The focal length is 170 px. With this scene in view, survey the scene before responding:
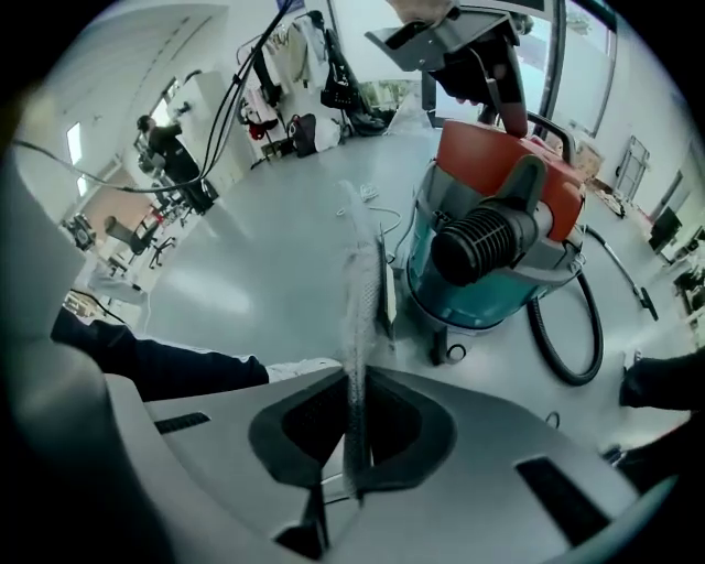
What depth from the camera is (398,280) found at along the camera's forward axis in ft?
1.82

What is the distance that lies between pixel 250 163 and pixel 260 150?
333 mm

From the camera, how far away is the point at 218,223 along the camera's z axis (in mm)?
1077

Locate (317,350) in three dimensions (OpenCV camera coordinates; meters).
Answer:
(-0.117, 0.196, 0.463)

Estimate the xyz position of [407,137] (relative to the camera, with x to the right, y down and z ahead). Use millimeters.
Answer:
(530, -1586, 1417)

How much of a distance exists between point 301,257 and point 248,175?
1.91 metres

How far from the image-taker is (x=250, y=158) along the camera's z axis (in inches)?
83.52

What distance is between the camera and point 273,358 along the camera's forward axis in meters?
0.47

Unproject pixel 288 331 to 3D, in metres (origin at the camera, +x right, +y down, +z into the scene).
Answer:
(-0.227, 0.153, 0.511)

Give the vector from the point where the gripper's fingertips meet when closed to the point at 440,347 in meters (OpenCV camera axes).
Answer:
(0.218, 0.110, 0.283)

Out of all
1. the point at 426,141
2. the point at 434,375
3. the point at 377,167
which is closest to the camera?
the point at 434,375

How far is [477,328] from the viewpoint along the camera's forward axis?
1.123 feet

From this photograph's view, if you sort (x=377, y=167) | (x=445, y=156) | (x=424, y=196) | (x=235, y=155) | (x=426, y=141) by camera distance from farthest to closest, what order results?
(x=235, y=155)
(x=426, y=141)
(x=377, y=167)
(x=424, y=196)
(x=445, y=156)

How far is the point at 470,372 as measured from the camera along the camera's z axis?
1.208 feet

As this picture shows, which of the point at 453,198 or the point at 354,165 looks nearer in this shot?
the point at 453,198

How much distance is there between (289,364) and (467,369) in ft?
1.53

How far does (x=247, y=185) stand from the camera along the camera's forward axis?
55.34 inches

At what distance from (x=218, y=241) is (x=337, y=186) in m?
0.88

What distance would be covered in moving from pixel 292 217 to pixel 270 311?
0.56m

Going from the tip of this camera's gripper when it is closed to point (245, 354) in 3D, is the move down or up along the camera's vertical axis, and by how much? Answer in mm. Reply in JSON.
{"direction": "down", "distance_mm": 188}

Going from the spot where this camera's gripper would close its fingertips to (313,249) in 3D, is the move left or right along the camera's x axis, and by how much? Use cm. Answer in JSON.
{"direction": "left", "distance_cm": 18.2}

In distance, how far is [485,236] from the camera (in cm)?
12.5

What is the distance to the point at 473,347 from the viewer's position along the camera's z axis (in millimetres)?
400

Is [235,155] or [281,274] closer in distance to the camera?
[281,274]

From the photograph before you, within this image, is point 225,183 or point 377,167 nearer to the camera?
point 377,167

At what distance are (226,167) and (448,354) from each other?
3588mm

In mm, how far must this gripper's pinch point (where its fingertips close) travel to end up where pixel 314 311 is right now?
449
